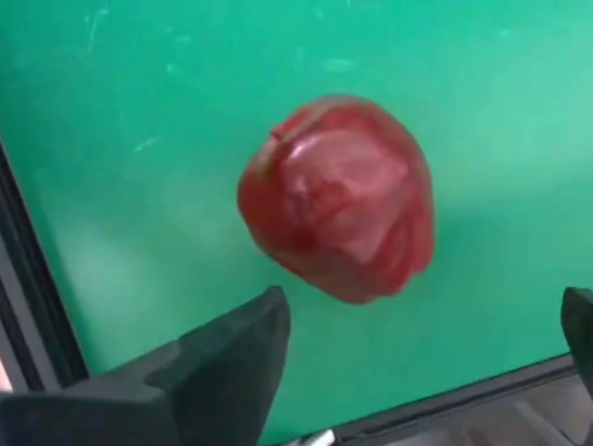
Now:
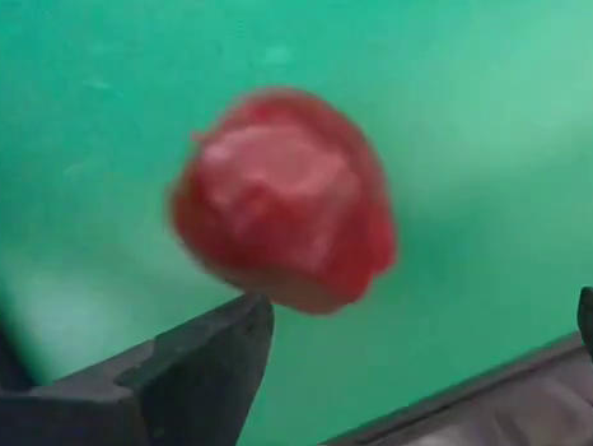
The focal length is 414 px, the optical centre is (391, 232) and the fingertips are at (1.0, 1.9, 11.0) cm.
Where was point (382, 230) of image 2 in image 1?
[426, 233]
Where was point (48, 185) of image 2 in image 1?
[121, 160]
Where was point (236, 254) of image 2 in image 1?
[301, 242]
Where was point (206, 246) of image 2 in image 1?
[274, 232]
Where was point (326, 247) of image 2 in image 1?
[379, 245]
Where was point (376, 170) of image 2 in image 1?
[426, 177]
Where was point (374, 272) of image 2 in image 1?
[412, 270]
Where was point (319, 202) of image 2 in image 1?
[382, 204]
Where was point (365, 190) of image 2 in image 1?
[417, 195]
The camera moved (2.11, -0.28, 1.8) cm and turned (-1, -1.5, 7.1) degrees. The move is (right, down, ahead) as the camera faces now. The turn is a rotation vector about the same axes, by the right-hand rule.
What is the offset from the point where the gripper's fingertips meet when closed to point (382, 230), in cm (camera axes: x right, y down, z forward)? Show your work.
Match in image 1: (426, 233)
Lens distortion: small
Corrected for the turn = (426, 233) rotated by (1, 1.5, -7.1) degrees = (436, 221)
Shift in x = 436 - 382 = 54 px
Pixels from centre = 436 - 391 = 45 px
Depth = (focal length · move right - pixels from centre · move ahead) / shift = (414 · 2.11 - 45 · 1.8) / 54 = (873.54 - 81) / 54 = 792.54 / 54 = 14.7 cm
Right of the camera = (x - centre x) · depth / focal length = (382 - 391) · 14.7 / 414 = -0.3 cm
Down from the camera = (y - centre y) · depth / focal length = (230 - 232) · 14.7 / 414 = -0.1 cm
Offset = (right, down, depth) - fingertips = (-0.3, -0.1, 14.7) - (1.0, 1.9, 11.0) = (-1.3, -2.0, 3.7) cm
Is that point where the fingertips would close? no
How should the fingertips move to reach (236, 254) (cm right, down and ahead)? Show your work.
Match in image 1: (301, 242)
Lens distortion: small
Corrected for the turn = (301, 242) rotated by (1, 1.5, -7.1) degrees = (314, 245)
Shift in x = 314 - 236 = 78 px
Pixels from centre = 314 - 391 = -77 px
Depth = (focal length · move right - pixels from centre · move ahead) / shift = (414 · 2.11 - (-77) · 1.8) / 78 = (873.54 - (-138.6)) / 78 = 1012.14 / 78 = 13.0 cm
Right of the camera = (x - centre x) · depth / focal length = (236 - 391) · 13.0 / 414 = -4.9 cm
Down from the camera = (y - centre y) · depth / focal length = (254 - 232) · 13.0 / 414 = 0.7 cm
Offset = (right, down, depth) - fingertips = (-4.9, 0.7, 13.0) - (1.0, 1.9, 11.0) = (-5.9, -1.2, 2.0) cm
Is that point where the fingertips would close? no
